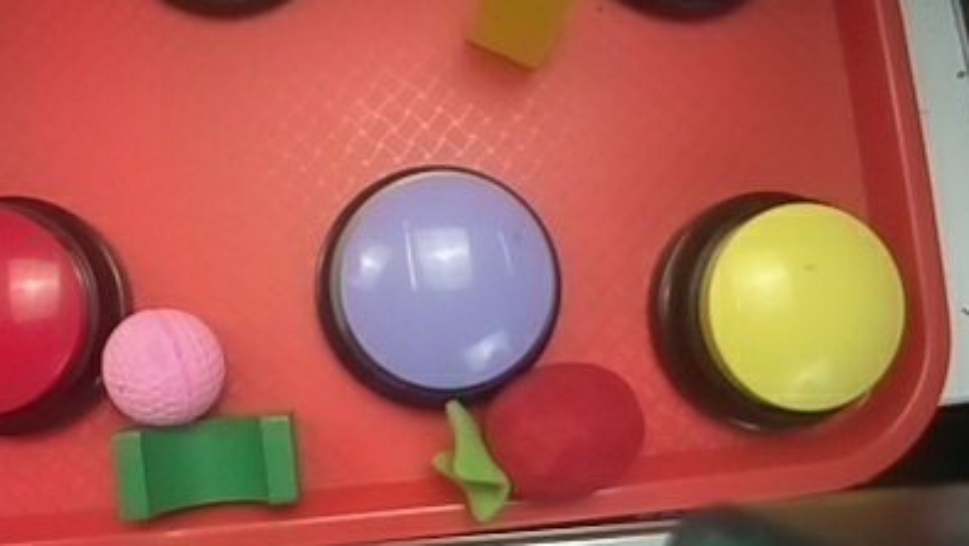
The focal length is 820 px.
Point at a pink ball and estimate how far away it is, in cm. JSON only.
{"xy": [166, 362], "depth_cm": 26.1}
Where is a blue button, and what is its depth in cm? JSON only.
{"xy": [439, 279], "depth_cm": 26.1}
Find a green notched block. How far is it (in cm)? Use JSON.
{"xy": [205, 466], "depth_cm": 27.4}
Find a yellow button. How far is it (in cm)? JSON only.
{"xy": [802, 306], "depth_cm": 25.9}
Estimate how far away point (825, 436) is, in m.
0.29
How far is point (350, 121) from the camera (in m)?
0.30
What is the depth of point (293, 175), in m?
0.30
